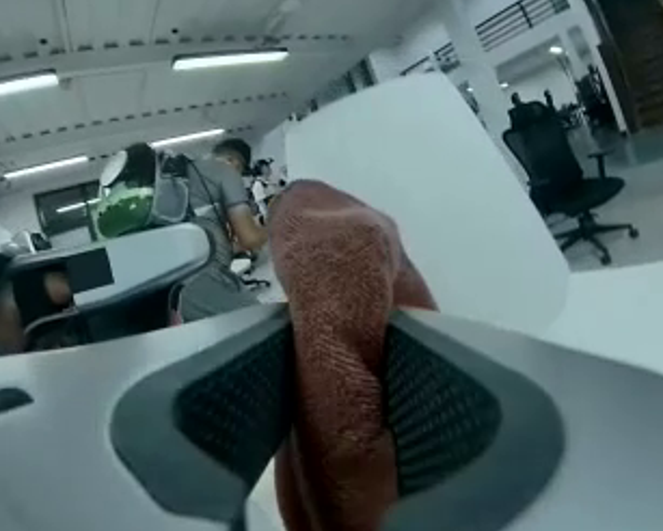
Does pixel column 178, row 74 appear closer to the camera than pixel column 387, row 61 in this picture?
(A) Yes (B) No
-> (A) Yes
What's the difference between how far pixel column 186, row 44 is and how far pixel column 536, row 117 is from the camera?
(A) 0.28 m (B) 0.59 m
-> (B) 0.59 m
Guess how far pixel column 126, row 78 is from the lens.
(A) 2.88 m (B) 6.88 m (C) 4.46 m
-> (A) 2.88 m
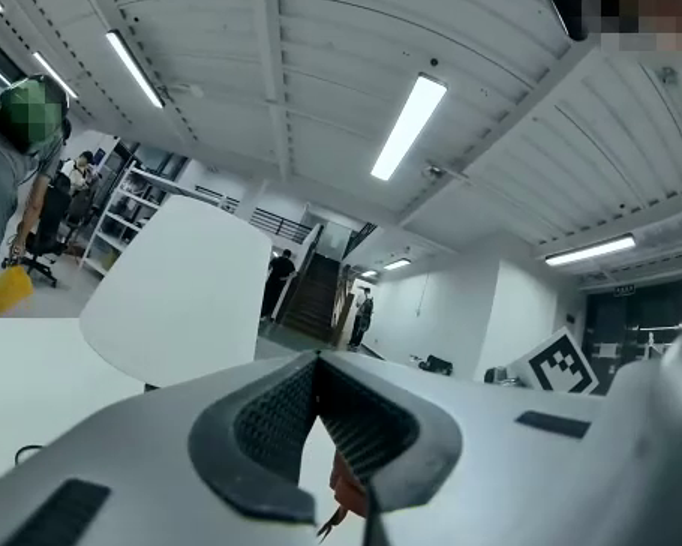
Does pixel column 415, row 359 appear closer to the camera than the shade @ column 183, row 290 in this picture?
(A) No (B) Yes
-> (A) No
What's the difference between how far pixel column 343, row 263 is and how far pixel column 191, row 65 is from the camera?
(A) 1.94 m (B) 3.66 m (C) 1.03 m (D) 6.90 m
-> (B) 3.66 m
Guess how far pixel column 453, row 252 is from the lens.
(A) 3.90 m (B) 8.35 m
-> (A) 3.90 m
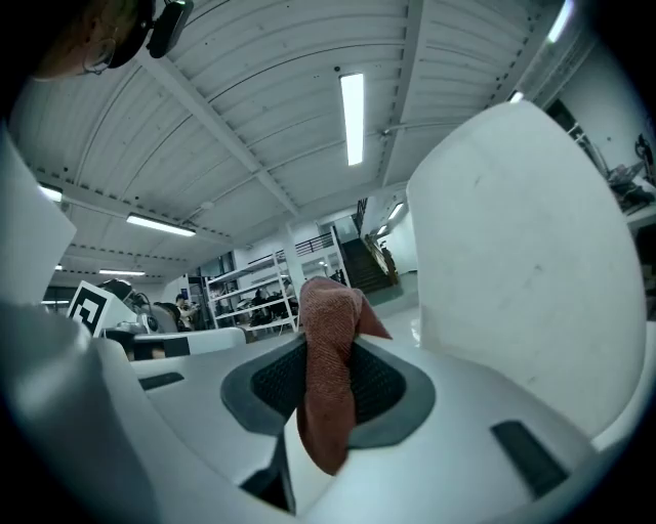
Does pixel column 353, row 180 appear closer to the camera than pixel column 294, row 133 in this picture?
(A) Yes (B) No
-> (B) No
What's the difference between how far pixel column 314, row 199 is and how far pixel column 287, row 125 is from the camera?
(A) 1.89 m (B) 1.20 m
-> (A) 1.89 m
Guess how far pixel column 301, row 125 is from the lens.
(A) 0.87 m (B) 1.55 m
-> (B) 1.55 m
